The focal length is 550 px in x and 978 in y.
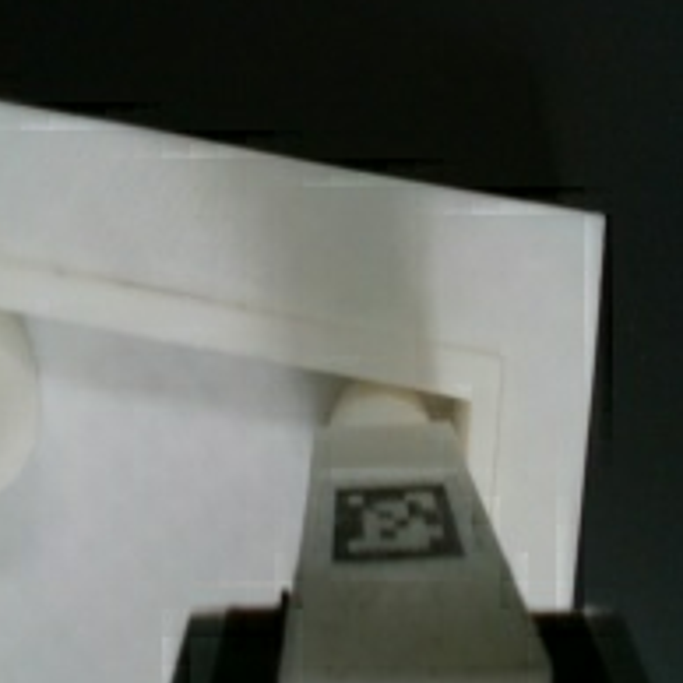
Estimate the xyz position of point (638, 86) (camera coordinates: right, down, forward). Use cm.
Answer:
(7.9, -3.8, 14.5)

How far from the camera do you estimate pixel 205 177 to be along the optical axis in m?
0.126

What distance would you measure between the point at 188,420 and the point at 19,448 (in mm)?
44

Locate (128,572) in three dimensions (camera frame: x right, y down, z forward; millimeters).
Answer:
(-61, 37, 163)

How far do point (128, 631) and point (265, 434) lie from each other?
53 millimetres

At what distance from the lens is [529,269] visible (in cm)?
12.3

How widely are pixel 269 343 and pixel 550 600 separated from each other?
0.074 meters

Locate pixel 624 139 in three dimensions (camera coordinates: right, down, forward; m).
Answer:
(0.076, -0.030, 0.146)

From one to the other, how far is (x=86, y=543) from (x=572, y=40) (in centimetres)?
15.5

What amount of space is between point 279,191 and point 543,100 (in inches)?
2.88

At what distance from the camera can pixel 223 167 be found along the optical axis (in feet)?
0.411

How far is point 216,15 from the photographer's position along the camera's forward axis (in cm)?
15.1

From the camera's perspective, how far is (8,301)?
0.131 metres

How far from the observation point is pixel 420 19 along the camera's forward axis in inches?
5.79

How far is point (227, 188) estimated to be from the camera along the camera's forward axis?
12.6 cm

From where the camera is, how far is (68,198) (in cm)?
12.8

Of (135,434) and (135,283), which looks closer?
(135,283)

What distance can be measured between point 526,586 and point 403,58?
0.269 ft

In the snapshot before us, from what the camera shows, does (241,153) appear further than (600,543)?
No

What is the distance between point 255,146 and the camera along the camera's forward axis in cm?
15.3
